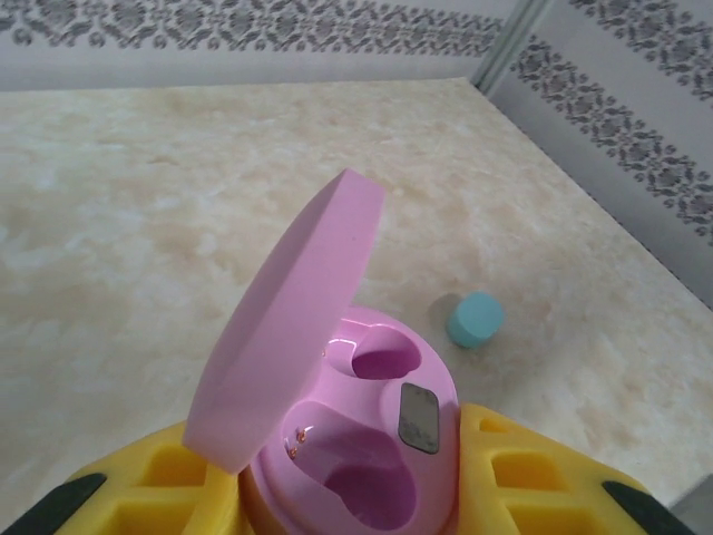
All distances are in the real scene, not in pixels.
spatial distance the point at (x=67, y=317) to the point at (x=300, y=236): 29.3 cm.
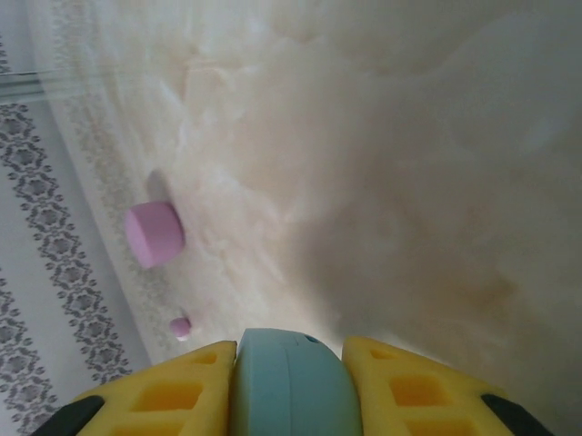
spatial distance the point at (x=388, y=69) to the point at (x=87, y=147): 46.3 cm.
